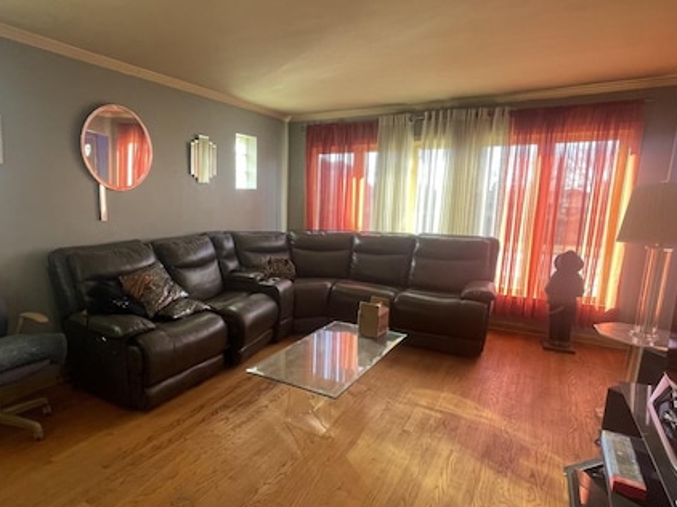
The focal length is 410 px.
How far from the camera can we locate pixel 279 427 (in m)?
2.31

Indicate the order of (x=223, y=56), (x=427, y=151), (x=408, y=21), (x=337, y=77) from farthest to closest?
(x=427, y=151), (x=337, y=77), (x=223, y=56), (x=408, y=21)

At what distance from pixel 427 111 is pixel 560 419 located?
3131 millimetres

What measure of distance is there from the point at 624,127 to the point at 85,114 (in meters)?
4.39

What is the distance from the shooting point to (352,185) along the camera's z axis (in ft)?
16.2

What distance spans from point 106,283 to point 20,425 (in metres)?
0.98

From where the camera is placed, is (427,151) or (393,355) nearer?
(393,355)

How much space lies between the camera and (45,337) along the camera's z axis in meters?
2.05

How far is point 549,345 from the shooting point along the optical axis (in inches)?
155

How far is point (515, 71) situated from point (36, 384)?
424 cm

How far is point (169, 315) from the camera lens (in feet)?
8.88

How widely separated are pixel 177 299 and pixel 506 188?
3265 millimetres

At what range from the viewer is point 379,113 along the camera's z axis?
4.76 metres

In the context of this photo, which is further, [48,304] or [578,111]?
[578,111]

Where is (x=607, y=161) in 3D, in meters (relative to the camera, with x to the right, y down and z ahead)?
(2.29, -0.79, 3.96)

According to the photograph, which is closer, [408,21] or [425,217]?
[408,21]

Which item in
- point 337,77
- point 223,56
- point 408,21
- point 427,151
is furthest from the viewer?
point 427,151

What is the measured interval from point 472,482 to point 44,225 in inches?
119

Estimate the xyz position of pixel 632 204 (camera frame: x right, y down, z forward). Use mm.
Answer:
(1717, -280, 2713)

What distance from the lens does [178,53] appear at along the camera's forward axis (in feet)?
9.28

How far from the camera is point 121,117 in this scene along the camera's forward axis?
3.07m

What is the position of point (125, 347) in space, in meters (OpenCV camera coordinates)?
(-1.30, 0.57, 2.29)

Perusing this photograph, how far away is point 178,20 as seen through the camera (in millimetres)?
2279
